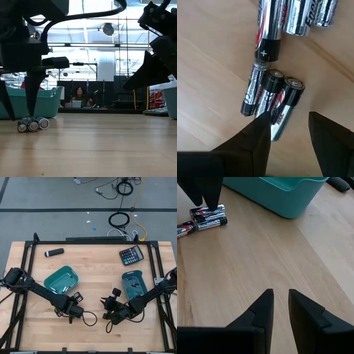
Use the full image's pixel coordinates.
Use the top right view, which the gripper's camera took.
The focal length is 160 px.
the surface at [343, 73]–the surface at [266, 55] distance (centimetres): 5
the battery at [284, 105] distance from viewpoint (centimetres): 10
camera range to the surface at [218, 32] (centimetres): 11
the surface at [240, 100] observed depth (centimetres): 13
